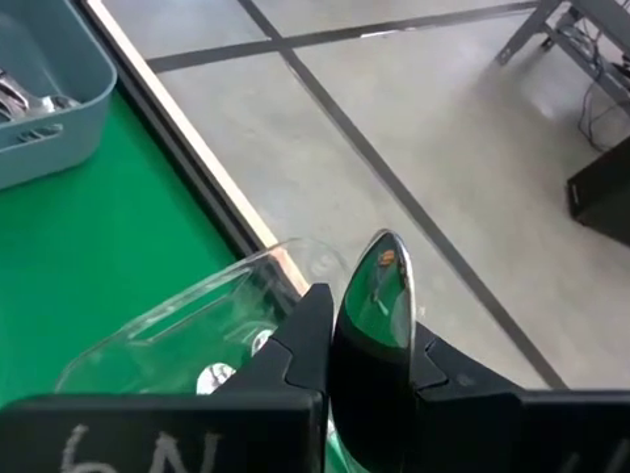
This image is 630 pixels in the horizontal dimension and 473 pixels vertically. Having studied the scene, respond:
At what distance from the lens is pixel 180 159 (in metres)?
0.357

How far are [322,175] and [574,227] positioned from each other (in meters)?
1.275

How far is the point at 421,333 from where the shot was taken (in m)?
0.078

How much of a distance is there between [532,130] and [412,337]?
2555 millimetres

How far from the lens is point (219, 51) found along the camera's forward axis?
169.3cm

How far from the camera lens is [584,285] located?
1.836 meters

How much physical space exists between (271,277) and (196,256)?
62mm

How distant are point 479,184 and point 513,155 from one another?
1.188ft

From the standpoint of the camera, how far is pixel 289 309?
1.074ft

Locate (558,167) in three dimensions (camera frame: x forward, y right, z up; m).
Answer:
(2.205, 1.256, 0.356)

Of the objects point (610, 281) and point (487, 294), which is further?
point (610, 281)

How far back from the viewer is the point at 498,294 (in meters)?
1.625

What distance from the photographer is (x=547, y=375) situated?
1533 millimetres

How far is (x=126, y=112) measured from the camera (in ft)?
1.237

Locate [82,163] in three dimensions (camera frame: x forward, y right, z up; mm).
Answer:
(339, -188, 59)

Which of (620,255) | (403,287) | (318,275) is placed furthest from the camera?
(620,255)

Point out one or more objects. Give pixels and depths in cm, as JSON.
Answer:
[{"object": "teal-handled spoon", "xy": [374, 292], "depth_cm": 7.8}]
